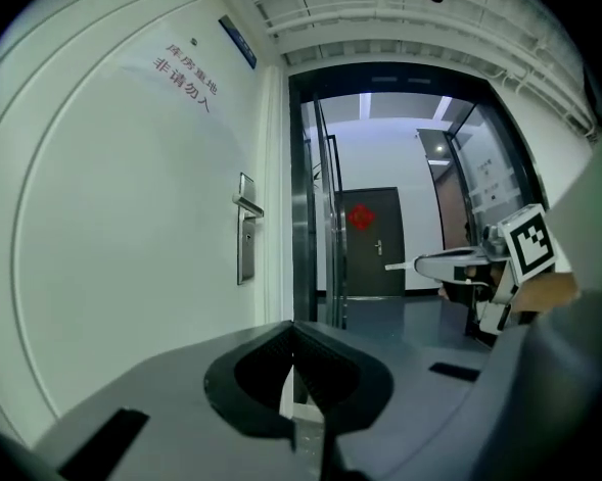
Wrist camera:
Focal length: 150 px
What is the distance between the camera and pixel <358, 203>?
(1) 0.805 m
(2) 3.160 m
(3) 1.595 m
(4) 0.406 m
2

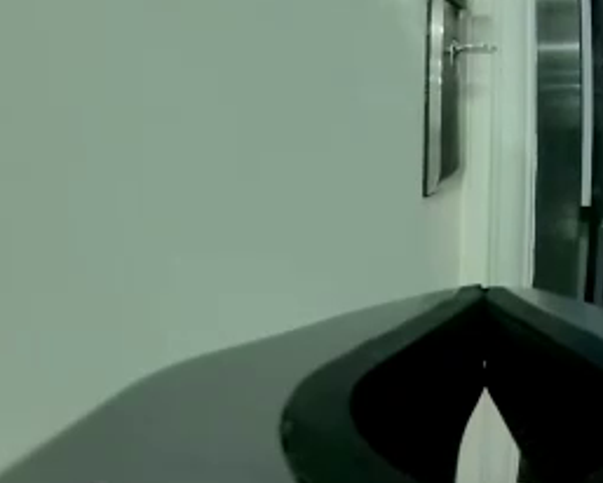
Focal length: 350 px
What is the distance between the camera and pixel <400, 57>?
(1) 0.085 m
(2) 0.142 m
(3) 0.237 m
3

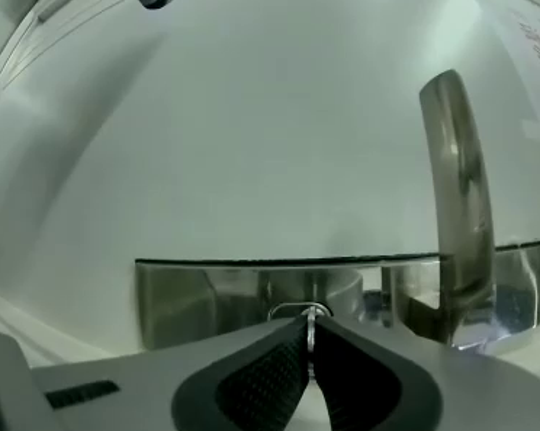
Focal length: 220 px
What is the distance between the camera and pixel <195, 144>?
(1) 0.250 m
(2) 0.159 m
2

